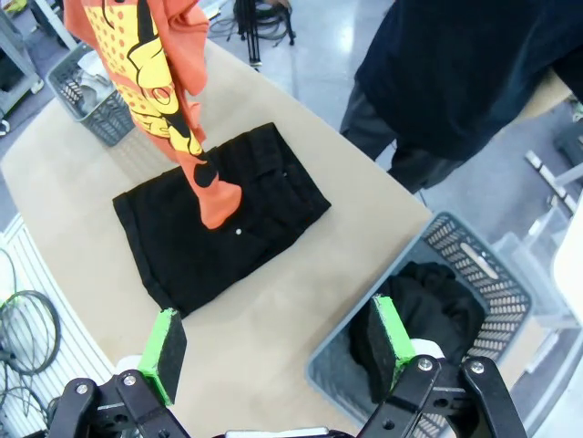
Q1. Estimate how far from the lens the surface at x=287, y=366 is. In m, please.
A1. 0.501m

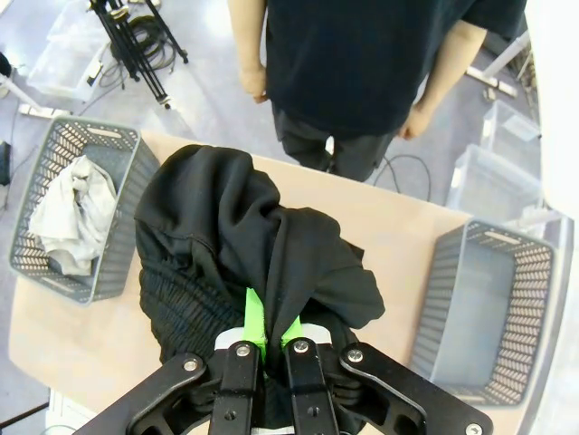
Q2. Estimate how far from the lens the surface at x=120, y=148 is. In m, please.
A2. 0.590m

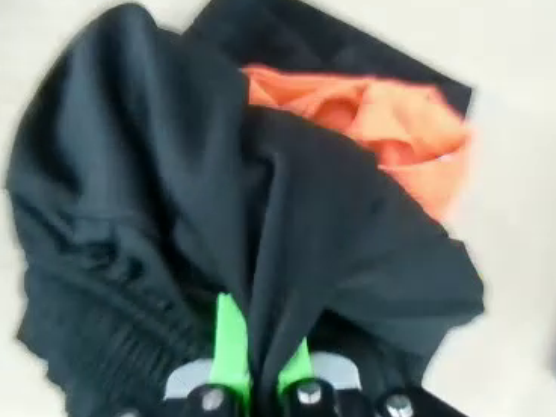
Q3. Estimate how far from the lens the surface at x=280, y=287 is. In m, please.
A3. 0.130m

